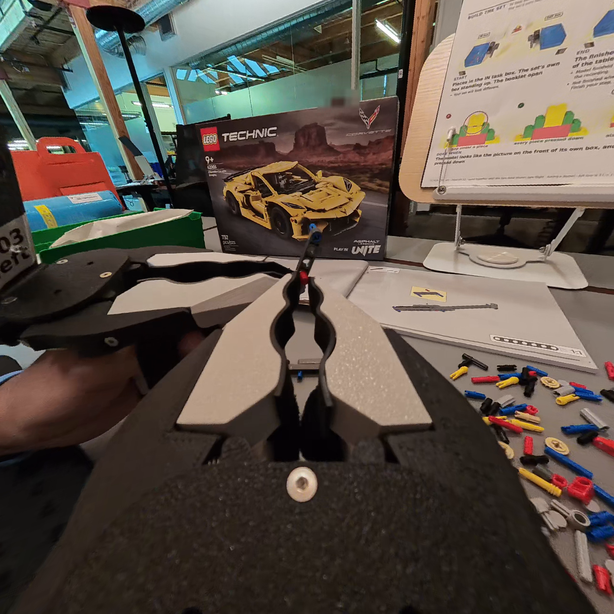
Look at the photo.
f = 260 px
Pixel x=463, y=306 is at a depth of 13.7 inches.
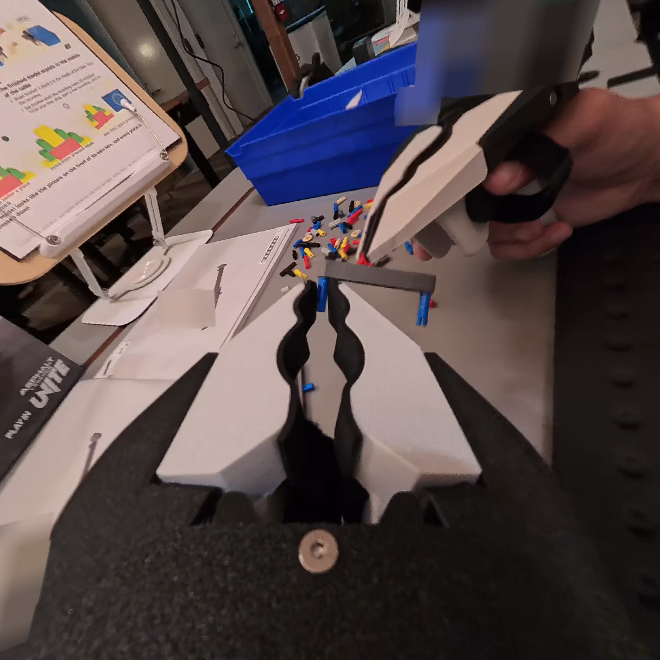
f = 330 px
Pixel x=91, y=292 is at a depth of 68.5 inches.
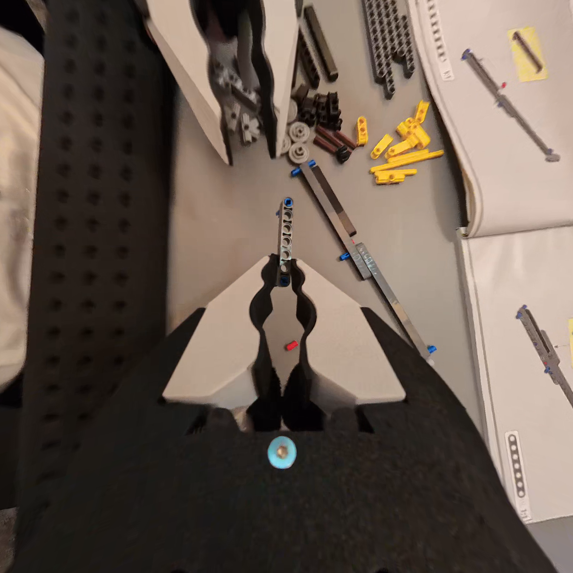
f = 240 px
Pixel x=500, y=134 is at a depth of 8.8 inches.
